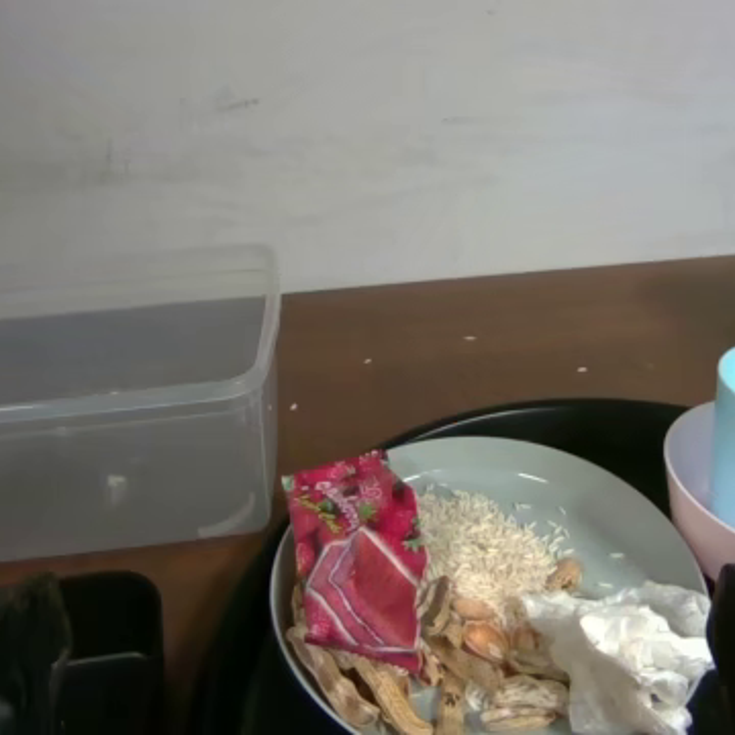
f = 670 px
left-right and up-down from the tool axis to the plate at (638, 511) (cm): 12 right, 14 down
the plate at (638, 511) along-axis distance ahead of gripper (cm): 19
